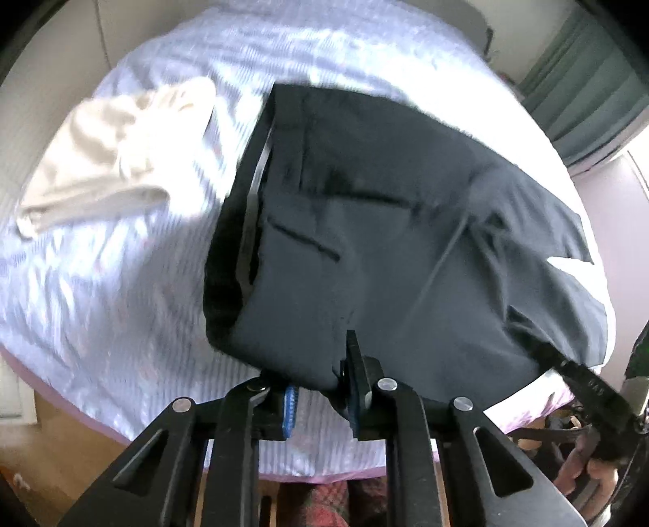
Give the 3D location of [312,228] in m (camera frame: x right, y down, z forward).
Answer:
(-0.009, -0.043, 0.225)

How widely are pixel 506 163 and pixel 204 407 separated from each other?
0.582 metres

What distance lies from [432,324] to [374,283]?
71mm

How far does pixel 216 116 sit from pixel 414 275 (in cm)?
33.5

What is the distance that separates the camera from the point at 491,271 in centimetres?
24.9

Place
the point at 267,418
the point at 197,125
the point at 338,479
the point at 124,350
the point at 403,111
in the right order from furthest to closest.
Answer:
the point at 403,111 → the point at 197,125 → the point at 338,479 → the point at 124,350 → the point at 267,418

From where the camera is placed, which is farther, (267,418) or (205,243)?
(205,243)

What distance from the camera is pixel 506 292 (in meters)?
0.247

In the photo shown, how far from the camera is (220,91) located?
0.298m

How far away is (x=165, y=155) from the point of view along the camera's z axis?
0.220 metres

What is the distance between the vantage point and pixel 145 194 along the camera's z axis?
0.688ft

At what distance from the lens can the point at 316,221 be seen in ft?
0.762

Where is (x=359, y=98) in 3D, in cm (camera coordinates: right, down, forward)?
(5.7, -27.2, 31.4)

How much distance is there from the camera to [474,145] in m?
0.356

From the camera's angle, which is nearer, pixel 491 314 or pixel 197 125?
pixel 491 314

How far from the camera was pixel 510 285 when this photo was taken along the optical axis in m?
0.254

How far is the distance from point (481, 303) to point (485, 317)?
0.017 metres

